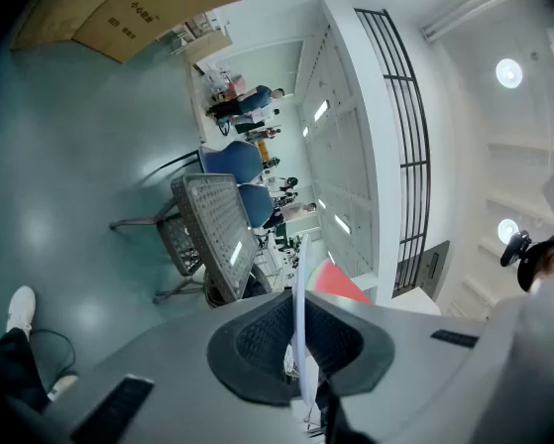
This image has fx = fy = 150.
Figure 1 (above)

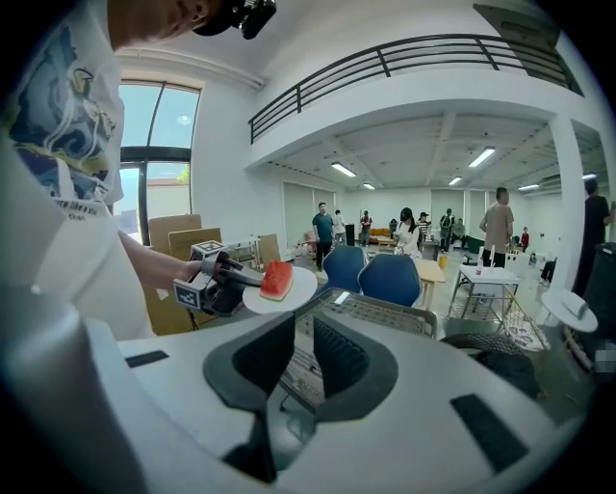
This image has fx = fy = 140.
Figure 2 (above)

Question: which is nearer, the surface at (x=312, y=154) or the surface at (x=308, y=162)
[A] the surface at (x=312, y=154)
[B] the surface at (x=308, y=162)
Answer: A

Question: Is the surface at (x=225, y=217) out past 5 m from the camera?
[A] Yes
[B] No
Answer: B

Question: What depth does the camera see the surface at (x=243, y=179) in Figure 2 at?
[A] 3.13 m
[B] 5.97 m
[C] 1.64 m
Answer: A

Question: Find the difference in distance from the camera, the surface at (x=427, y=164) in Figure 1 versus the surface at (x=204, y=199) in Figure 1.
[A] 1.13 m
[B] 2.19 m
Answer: A

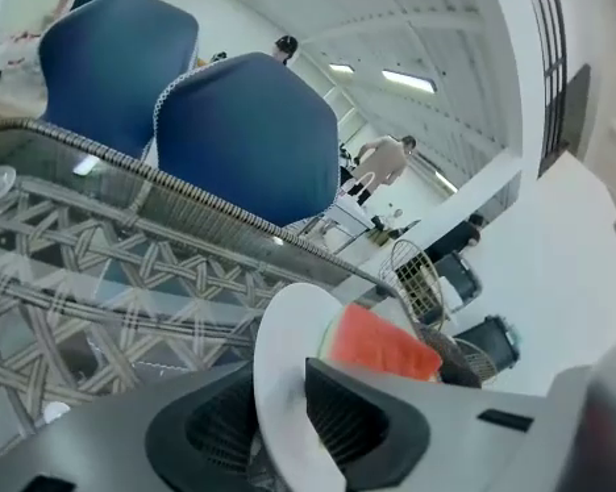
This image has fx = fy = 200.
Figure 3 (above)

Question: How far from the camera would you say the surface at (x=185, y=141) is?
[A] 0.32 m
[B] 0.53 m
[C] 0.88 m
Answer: A

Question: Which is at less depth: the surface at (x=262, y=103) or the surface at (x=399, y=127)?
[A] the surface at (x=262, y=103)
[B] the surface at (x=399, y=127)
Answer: A

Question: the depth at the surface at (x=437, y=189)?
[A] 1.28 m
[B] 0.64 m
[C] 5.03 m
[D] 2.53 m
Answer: C

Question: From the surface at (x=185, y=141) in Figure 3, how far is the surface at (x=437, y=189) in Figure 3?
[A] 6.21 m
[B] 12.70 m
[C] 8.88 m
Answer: A

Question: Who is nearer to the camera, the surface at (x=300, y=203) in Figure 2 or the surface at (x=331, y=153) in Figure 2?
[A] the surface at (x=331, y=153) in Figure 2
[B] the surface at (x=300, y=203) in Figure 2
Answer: A

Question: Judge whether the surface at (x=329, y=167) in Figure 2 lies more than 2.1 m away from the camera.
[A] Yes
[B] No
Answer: A

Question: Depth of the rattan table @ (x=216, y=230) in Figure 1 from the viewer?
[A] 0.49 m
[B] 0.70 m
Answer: B

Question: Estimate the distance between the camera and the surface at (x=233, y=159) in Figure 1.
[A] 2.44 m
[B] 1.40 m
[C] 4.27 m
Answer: B

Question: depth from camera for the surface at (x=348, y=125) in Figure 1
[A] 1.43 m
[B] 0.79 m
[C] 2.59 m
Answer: C

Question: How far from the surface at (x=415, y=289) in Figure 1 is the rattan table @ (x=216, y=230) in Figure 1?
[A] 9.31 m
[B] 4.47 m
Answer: B

